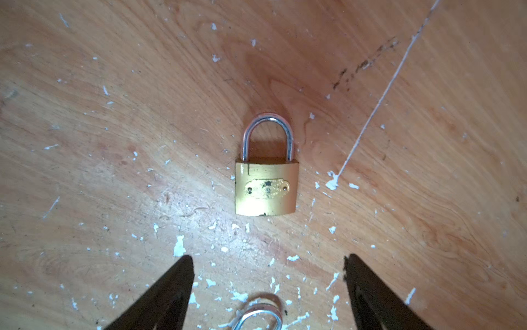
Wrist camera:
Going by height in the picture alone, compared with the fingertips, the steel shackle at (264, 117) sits higher.
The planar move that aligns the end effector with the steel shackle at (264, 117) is 1 mm left and 52 mm up.
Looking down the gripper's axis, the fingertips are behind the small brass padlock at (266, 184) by 51 mm.
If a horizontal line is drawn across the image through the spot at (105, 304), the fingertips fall above it.
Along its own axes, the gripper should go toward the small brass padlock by 0 mm right and 11 mm up.
